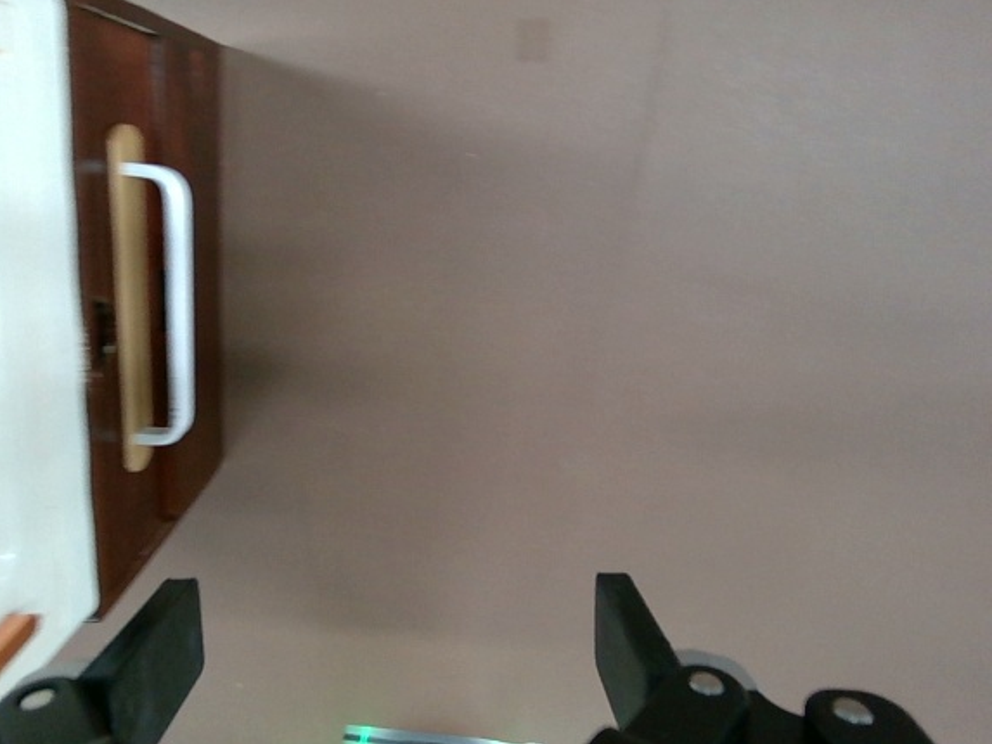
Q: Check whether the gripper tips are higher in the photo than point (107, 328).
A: Nope.
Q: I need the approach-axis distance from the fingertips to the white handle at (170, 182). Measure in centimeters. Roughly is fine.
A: Around 23 cm.
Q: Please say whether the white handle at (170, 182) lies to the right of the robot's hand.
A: Nope.
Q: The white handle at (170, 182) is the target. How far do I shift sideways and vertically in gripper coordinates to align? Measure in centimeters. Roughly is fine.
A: 14 cm left and 10 cm up.
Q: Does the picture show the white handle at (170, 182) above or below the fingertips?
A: Above.
